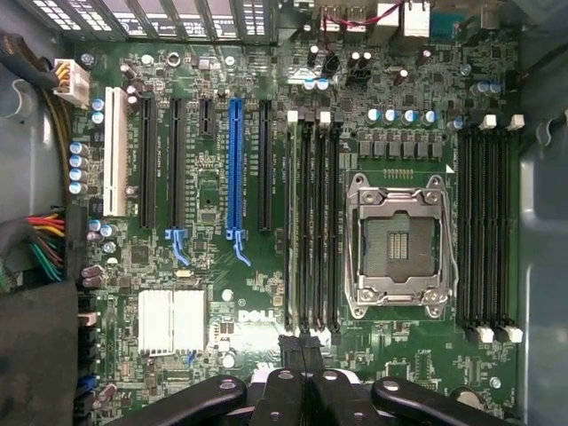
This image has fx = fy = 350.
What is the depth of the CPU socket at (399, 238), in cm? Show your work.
Actual size ~ 8.3 cm
Edge pixels: (399, 188), (401, 306)
Apparent size = sqrt((401 - 399)**2 + (306 - 188)**2) = 118 px
Depth = focal length * actual size / apparent size = 350 * 8.3 / 118 = 24.6 cm
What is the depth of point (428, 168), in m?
0.254
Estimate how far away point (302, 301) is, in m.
0.248
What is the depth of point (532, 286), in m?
0.246
